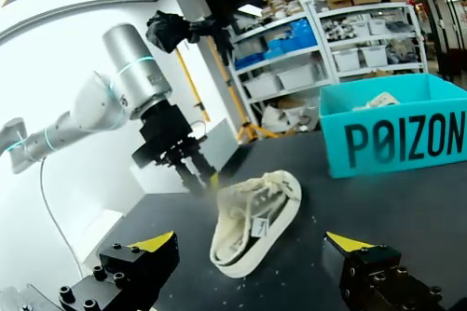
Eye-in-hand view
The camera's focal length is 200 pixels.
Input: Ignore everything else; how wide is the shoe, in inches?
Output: 5.5 in
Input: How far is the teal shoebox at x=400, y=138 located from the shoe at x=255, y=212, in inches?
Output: 12.9 in
